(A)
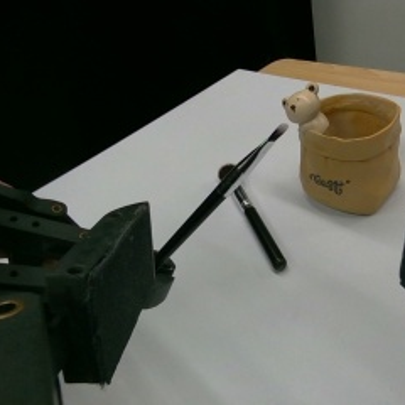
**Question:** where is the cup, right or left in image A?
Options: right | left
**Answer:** right

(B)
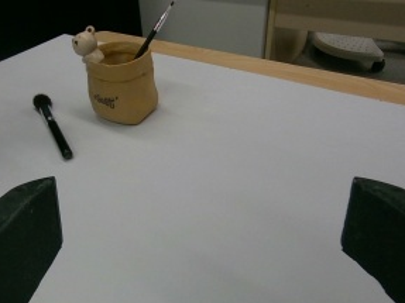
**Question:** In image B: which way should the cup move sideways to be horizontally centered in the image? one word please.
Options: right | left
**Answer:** right

